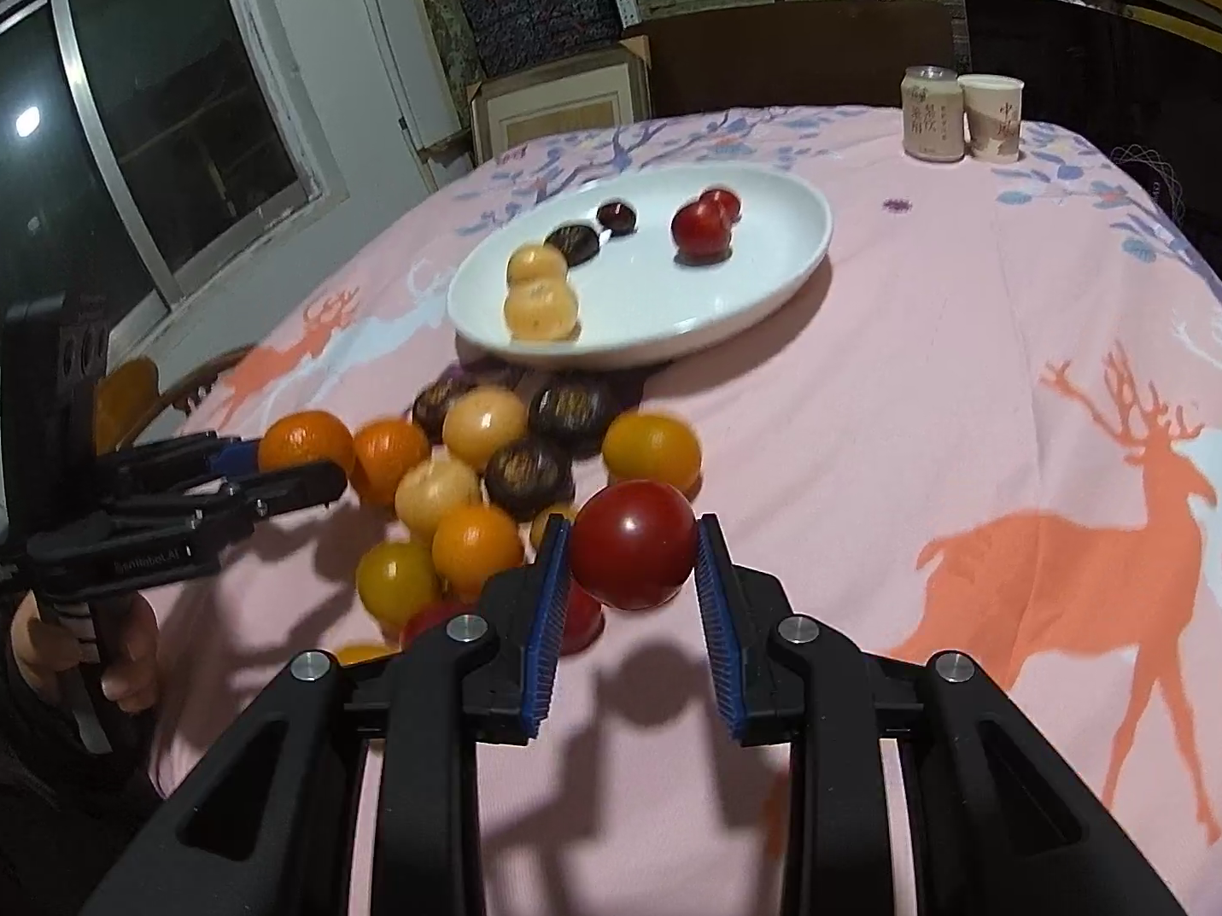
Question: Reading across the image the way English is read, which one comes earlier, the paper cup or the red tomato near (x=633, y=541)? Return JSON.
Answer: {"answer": "the red tomato"}

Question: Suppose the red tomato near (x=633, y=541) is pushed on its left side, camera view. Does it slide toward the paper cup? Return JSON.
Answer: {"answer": "yes"}

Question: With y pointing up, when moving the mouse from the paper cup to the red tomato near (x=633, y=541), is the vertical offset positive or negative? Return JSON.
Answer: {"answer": "negative"}

